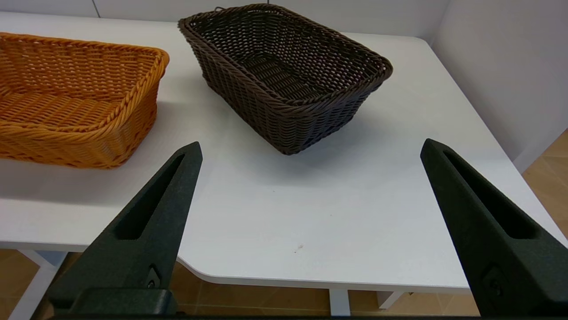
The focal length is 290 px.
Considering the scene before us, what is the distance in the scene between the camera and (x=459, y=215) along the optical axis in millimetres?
97

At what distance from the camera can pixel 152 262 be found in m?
0.078

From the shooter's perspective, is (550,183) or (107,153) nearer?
(107,153)

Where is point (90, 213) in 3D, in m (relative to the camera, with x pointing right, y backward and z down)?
(-0.204, -0.300, 0.054)

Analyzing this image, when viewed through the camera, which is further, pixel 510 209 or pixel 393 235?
pixel 393 235

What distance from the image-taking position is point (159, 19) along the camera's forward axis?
0.679m

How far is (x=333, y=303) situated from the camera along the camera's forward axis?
840 millimetres

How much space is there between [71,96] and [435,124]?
567mm

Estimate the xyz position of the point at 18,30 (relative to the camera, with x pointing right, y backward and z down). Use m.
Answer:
(-0.573, -0.618, -0.284)

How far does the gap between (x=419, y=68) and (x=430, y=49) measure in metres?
0.117

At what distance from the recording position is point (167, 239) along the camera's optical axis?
8.9 cm

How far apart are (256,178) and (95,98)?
299mm

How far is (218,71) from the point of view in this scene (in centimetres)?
40.5

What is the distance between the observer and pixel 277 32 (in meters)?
0.520

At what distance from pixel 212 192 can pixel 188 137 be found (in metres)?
0.109

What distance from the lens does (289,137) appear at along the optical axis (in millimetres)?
349

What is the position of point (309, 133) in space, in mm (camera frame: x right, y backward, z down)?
(31, -355, -35)

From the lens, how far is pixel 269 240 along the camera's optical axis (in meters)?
0.287

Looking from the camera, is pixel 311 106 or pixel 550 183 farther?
pixel 550 183

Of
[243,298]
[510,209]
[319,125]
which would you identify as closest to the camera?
[510,209]

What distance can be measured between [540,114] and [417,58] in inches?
10.62

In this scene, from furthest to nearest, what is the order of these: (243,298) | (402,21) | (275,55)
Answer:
(243,298)
(402,21)
(275,55)
